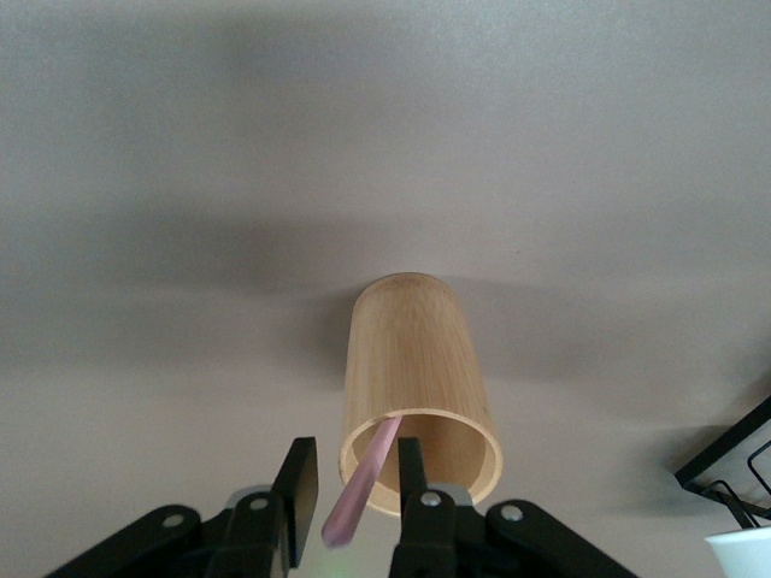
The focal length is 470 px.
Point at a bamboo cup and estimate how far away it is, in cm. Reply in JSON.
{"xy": [413, 366], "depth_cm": 22.9}
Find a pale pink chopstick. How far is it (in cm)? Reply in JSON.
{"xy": [341, 524], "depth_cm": 13.0}
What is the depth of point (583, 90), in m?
0.251
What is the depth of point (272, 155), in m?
0.269
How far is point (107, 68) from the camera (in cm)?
24.3
